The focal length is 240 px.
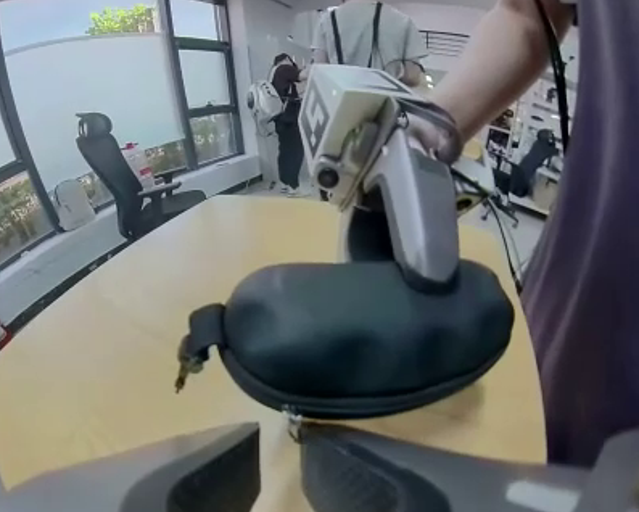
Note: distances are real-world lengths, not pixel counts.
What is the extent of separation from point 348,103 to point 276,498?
0.25 m

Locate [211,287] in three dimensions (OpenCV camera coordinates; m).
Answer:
(-0.130, 0.036, 0.272)

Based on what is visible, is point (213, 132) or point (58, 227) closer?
point (58, 227)

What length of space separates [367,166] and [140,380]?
0.26 meters

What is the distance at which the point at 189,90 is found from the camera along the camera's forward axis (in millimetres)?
2288

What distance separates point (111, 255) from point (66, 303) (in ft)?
6.68

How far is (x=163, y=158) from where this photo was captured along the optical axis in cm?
222.4

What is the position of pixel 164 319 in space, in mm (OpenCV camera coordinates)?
(-169, 66, 225)

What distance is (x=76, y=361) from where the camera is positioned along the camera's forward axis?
0.16 meters

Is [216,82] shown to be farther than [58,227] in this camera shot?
Yes

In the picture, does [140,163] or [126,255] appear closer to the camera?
[126,255]

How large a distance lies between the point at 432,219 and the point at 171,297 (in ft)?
0.92

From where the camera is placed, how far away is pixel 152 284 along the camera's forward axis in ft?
0.90

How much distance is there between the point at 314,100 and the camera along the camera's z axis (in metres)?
0.18

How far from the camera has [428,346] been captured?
86mm

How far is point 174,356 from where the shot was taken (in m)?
0.19

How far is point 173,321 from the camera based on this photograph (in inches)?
8.79
